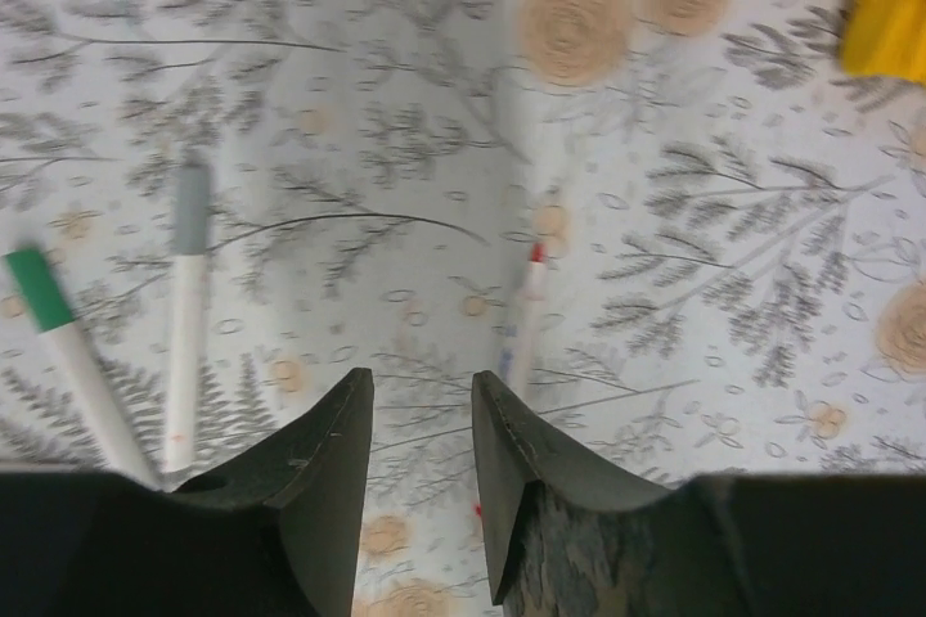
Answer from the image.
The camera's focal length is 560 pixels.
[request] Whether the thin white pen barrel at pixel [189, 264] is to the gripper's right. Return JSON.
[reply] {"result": false}
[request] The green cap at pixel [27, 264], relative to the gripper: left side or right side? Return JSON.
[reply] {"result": "left"}
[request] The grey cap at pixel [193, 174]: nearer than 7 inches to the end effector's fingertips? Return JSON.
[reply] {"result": true}
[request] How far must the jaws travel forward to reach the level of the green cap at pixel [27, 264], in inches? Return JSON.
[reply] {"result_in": 2.4}
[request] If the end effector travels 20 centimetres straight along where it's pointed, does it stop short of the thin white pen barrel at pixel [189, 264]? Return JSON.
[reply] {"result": false}
